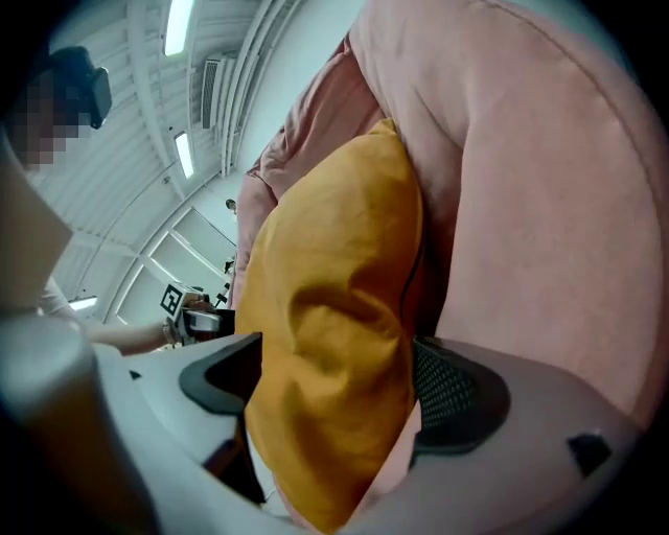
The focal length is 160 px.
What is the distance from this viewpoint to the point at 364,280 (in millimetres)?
101

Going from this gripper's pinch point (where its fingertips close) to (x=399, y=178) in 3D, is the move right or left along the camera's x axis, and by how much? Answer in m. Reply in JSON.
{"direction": "right", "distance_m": 0.059}

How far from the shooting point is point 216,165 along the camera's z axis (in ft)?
9.636

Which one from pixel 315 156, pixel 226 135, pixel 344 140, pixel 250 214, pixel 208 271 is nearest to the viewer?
pixel 344 140

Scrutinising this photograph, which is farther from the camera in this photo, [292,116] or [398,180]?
[292,116]

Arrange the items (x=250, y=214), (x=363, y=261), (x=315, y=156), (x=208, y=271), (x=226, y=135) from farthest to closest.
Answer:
(x=208, y=271), (x=226, y=135), (x=250, y=214), (x=315, y=156), (x=363, y=261)

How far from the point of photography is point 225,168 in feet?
9.645

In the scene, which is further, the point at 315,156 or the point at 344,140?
the point at 315,156

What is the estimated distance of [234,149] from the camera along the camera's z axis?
2.710 meters

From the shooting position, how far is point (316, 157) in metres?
0.260

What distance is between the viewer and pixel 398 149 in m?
0.118

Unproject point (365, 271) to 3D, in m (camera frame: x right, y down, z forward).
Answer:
(0.020, 0.007, 0.101)

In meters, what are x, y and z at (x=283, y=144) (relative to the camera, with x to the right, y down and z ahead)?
(-0.109, -0.247, 0.285)

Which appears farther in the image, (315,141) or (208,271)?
(208,271)

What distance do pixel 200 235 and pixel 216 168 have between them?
5.560 feet

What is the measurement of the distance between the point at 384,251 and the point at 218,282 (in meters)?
4.235

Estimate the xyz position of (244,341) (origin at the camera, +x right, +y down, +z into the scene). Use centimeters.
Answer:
(-6.1, 5.5, 9.1)

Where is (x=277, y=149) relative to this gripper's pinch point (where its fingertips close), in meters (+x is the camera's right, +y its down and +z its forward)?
(-0.123, -0.304, 0.199)

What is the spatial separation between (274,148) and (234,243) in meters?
3.854

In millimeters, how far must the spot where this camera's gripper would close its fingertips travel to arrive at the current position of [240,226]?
455

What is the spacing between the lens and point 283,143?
285mm

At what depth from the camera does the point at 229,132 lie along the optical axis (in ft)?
6.814

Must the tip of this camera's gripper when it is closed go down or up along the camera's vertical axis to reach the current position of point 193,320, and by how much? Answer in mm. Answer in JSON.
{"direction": "down", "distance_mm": 51}

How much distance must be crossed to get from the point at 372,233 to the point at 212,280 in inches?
167.83

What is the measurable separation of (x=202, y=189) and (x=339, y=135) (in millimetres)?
4460

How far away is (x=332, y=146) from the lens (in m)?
0.235

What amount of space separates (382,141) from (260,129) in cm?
335.7
